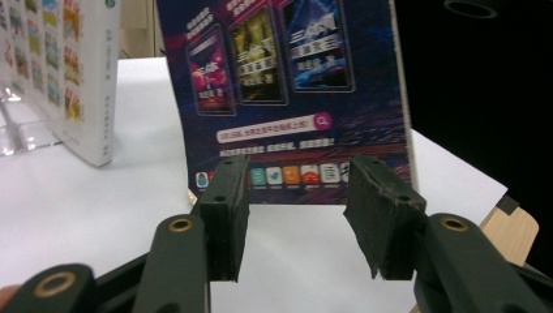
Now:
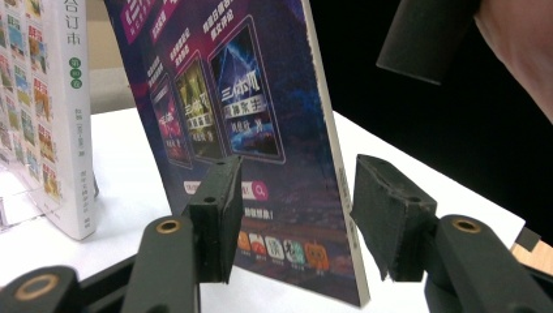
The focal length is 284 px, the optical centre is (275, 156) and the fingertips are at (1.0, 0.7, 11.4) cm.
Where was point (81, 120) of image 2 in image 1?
[110, 42]
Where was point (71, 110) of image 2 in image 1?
[102, 30]
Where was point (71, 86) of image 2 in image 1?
[105, 4]
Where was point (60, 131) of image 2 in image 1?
[89, 52]
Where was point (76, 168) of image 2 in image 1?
[101, 93]
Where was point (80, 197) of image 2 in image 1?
[101, 123]
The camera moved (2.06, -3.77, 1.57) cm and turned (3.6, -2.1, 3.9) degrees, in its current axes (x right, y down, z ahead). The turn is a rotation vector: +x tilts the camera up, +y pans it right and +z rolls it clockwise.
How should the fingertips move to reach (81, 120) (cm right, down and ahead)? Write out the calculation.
Same point in image 1: (110, 42)
Lens distortion: small
Corrected for the turn = (110, 42) rotated by (-3.6, 2.1, -3.9) degrees = (121, 75)
Parallax in y = 75 − 120 = -45 px
Pixels from centre = 75 − 156 = -81 px
Depth = (focal length × move down − pixels from centre × move ahead) ÷ parallax = (284 × (-3.77) − (-81) × 1.57) ÷ (-45) = (-1070.68 − (-127.17)) ÷ (-45) = -943.51 ÷ (-45) = 21.0 cm
Right of the camera ≈ -14.5 cm
Down from the camera ≈ -2.7 cm
Offset = (right, down, depth) − fingertips = (-14.5, -2.7, 21.0) − (1.0, 0.7, 11.4) = (-15.5, -3.4, 9.6) cm
Between the fingers? no
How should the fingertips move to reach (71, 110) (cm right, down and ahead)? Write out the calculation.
Same point in image 1: (102, 30)
Lens distortion: small
Corrected for the turn = (102, 30) rotated by (-3.6, 2.1, -3.9) degrees = (113, 64)
Parallax in y = 64 − 110 = -46 px
Pixels from centre = 64 − 156 = -92 px
Depth = (focal length × move down − pixels from centre × move ahead) ÷ parallax = (284 × (-3.77) − (-92) × 1.57) ÷ (-46) = (-1070.68 − (-144.44)) ÷ (-46) = -926.24 ÷ (-46) = 20.1 cm
Right of the camera ≈ -14.7 cm
Down from the camera ≈ -3.4 cm
Offset = (right, down, depth) − fingertips = (-14.7, -3.4, 20.1) − (1.0, 0.7, 11.4) = (-15.7, -4.1, 8.7) cm
Between the fingers? no
